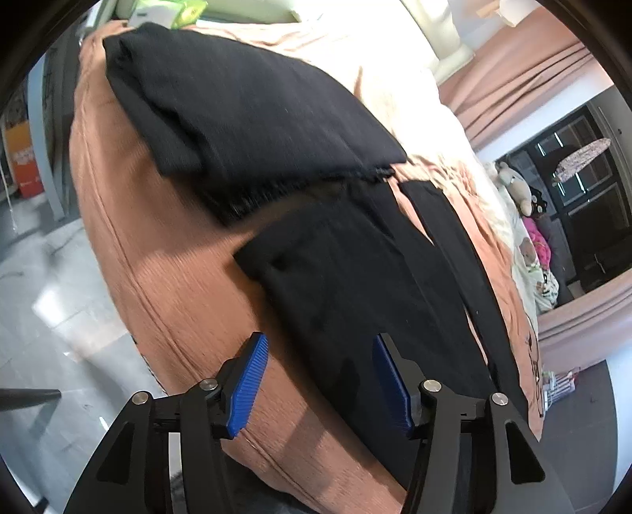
Seen from the camera, of the spot at column 485, row 343 and the spot at column 205, row 100 the further one is the spot at column 485, row 343.
Seen from the camera, of the spot at column 395, row 449 and the spot at column 486, row 166 the further one is the spot at column 486, row 166.
The z-distance from the camera to the spot at column 158, row 282 is 0.093 m.
The spot at column 266, row 442 lies at roughly 0.090 m from the camera.
The distance from the camera to the spot at column 241, row 107 is 0.109 m.
The 3D distance between the spot at column 205, row 100 and the spot at column 395, row 449 comes to 0.228 m.
